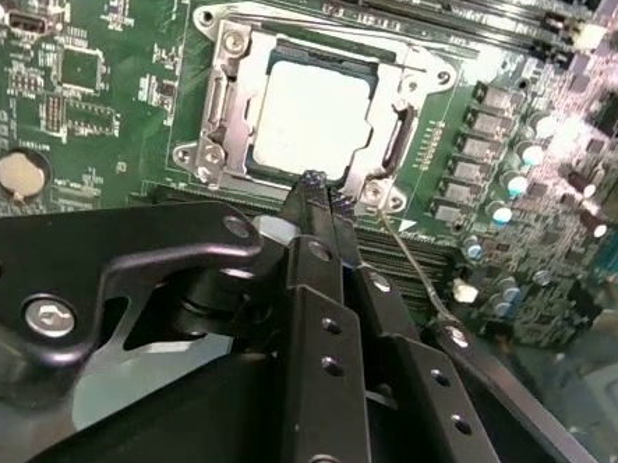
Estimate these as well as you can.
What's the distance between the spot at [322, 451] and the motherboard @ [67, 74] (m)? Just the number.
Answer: 0.198
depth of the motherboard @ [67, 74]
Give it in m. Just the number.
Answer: 0.214
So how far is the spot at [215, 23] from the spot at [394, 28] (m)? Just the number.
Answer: 0.066
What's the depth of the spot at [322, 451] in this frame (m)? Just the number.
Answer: 0.065
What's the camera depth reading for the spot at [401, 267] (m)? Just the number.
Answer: 0.261
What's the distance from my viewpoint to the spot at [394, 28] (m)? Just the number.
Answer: 0.211
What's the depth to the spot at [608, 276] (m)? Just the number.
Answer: 0.268
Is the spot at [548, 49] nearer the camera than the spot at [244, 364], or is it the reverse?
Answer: spot at [244, 364]
